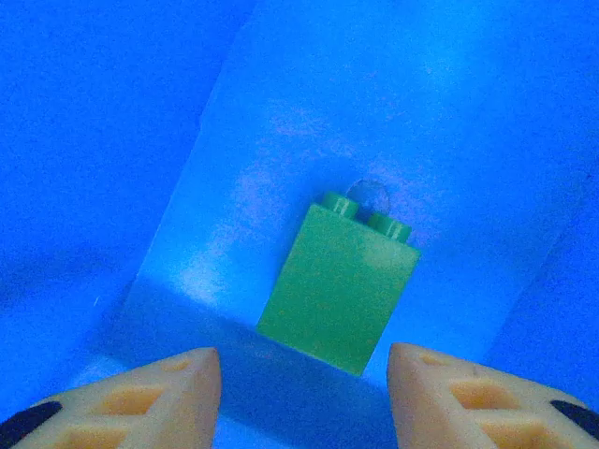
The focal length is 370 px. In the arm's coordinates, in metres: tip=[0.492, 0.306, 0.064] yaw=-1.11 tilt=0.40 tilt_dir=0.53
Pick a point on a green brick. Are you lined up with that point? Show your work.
Green brick: pixel (339, 286)
Where the gripper would land: (305, 348)
Error right in the picture ≈ 0.010 m
Error up in the picture ≈ 0.017 m
Picture right, in the arm's axes = (cos(yaw), sin(yaw)) = (cos(-1.11), sin(-1.11)) = (0.445, -0.896)
Picture up, in the arm's axes = (-sin(yaw), cos(yaw)) = (0.896, 0.445)
Move = error right × picture right + error up × picture up = 0.010 × (0.445, -0.896) + 0.017 × (0.896, 0.445) = (0.020, -0.001) m
Goal = tip + move = (0.492, 0.306) + (0.020, -0.001) = (0.512, 0.305) m
Distance to move = √(0.020² + (-0.001)²) = 0.02002 m
Lined up (within 0.02 m)? 0.02002 ≥ 0.02, so no
